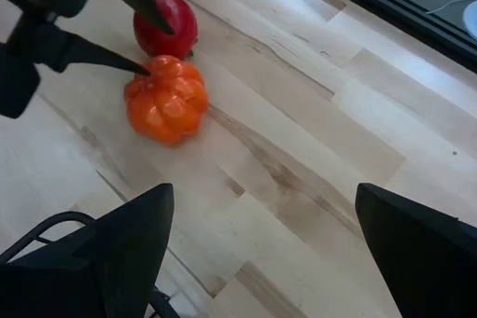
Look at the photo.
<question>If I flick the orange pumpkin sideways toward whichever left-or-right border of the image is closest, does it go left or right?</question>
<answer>Left.</answer>
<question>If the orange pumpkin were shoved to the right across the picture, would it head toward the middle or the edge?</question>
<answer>The middle.</answer>
